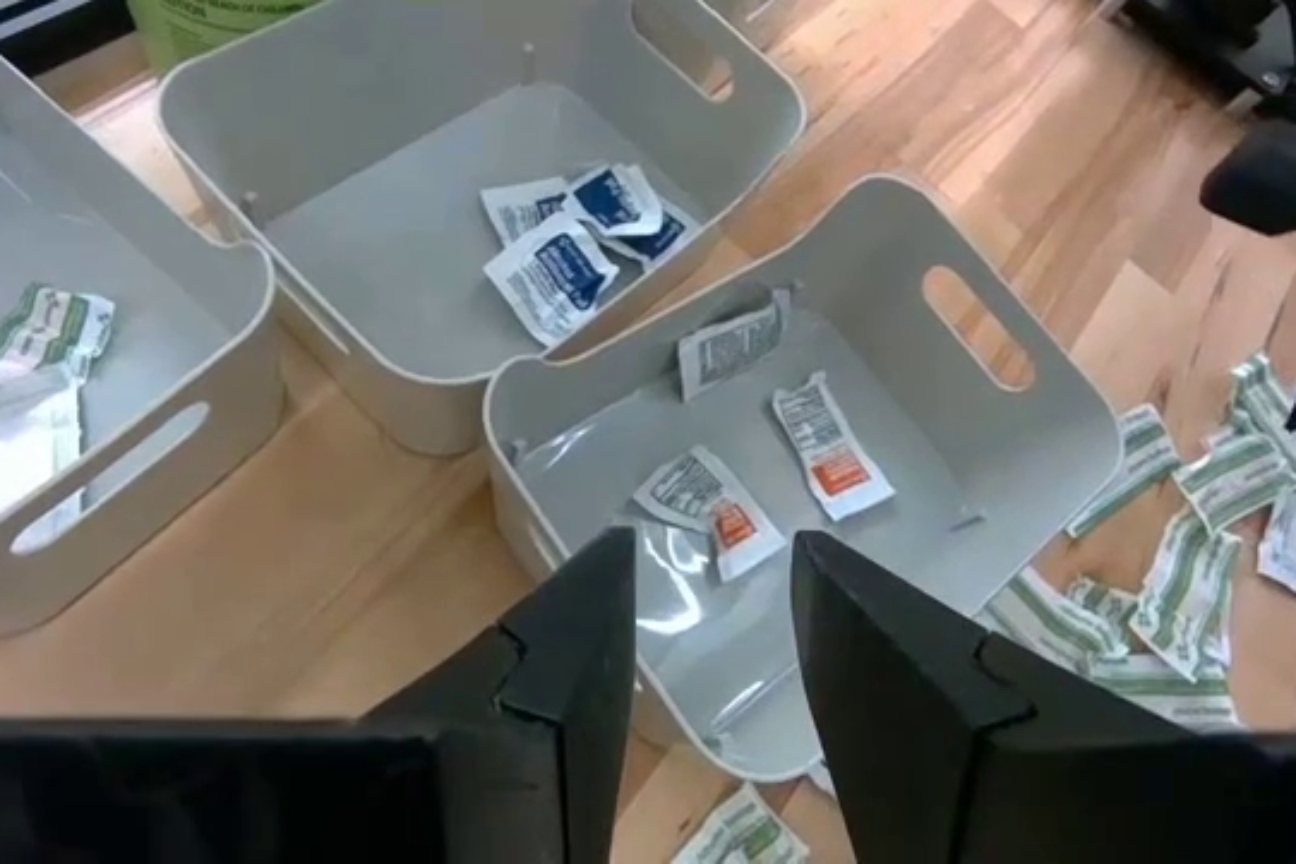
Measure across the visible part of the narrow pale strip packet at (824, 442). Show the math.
Actual span: about 5.6 cm
Edge pixels: (794, 392), (863, 508)
Span in the image = sqrt((863 - 794)^2 + (508 - 392)^2) = 135 px
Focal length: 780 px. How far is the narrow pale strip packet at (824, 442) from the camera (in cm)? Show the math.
Distance from the camera = focal length * actual span / span in the image = 780 * 5.6 / 135 = 32.4 cm
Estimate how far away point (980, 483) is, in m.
0.326
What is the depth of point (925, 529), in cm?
32.5
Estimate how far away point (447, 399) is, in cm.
22.7
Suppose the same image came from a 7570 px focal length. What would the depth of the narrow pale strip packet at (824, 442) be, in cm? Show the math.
Distance from the camera = focal length * actual span / span in the image = 7570 * 5.6 / 135 = 314.0 cm
